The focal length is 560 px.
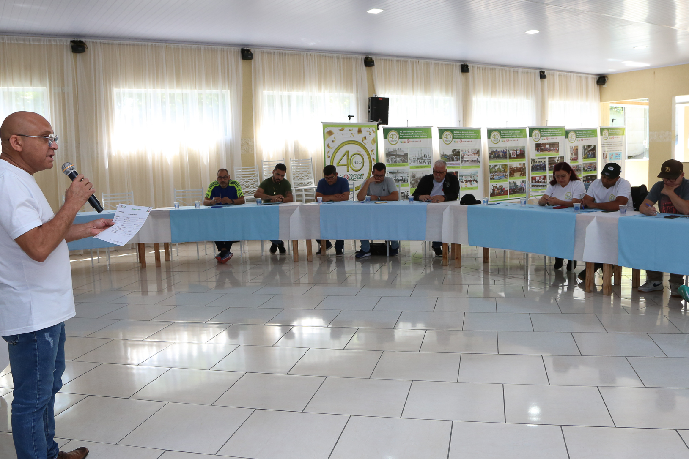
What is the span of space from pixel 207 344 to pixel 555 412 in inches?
94.6

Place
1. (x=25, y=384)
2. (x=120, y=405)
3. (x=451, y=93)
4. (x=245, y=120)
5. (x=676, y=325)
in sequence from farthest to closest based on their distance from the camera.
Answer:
(x=451, y=93), (x=245, y=120), (x=676, y=325), (x=120, y=405), (x=25, y=384)

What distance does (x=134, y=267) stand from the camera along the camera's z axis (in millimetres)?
7235

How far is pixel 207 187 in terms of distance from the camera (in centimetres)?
878

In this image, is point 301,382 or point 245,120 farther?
point 245,120

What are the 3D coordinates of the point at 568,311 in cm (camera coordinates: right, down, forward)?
(180, 66, 445)

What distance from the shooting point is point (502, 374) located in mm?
3224

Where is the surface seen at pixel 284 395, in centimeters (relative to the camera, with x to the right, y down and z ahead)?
(-33, 92, 308)

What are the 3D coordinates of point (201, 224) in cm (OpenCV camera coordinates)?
(-172, -6, 677)

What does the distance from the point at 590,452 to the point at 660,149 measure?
1174cm

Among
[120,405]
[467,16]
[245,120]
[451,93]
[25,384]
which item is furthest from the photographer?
[451,93]

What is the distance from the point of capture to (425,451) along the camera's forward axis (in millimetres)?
2424

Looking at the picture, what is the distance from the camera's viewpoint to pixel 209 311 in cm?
492

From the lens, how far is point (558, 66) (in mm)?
11844

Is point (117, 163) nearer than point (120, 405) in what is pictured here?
No

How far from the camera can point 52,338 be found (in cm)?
213

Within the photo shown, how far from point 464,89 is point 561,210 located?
22.1 feet

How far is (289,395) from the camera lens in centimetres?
308

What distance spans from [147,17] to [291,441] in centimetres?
635

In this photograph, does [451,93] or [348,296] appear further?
[451,93]

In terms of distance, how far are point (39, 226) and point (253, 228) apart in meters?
4.77

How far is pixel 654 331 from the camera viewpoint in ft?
12.7

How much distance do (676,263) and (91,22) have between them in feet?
23.9
